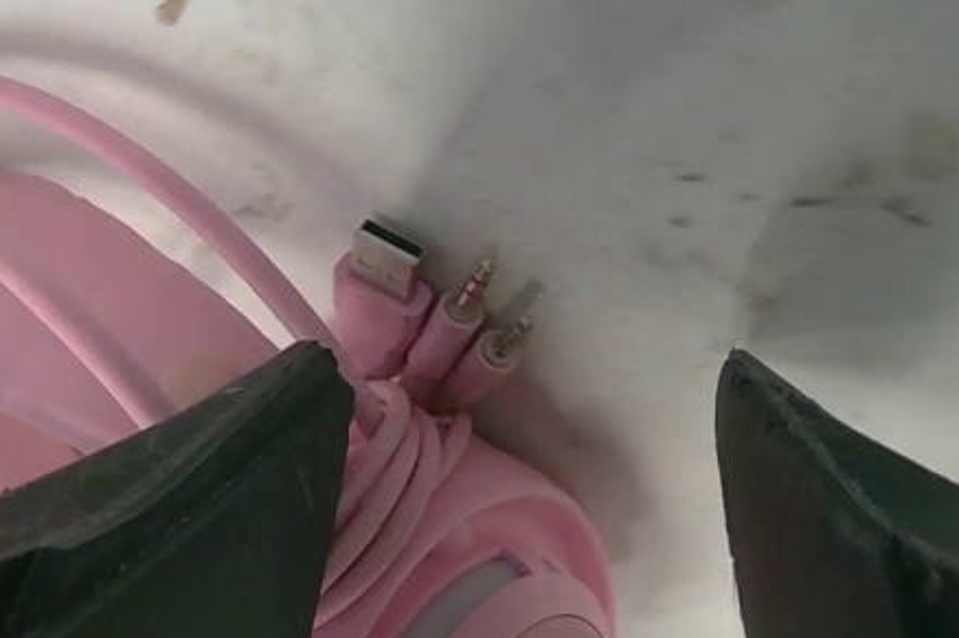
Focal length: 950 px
the pink plug near (492,356) camera range (centimeters): 17.5
L/R of the pink headset w.r.t. gripper: left
L/R offset from the fingertips to the pink plug near (492,356) (centimeters): left by 0.6
the pink headset forward separation from the jaw tips along the tool axis (centimeters): 0.7
